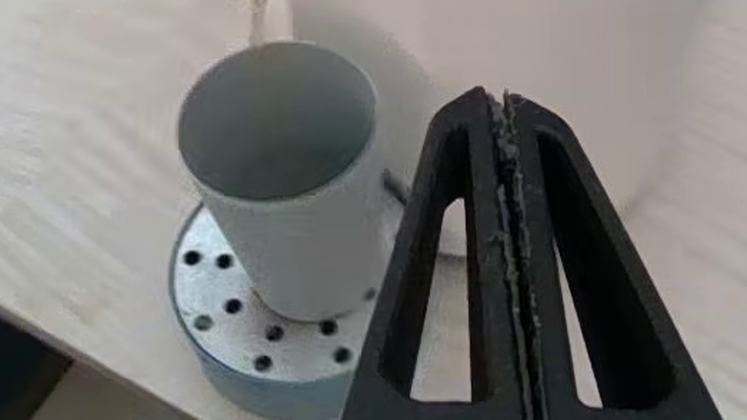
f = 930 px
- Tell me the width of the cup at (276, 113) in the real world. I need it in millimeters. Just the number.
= 66
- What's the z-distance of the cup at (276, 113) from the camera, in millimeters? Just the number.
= 367
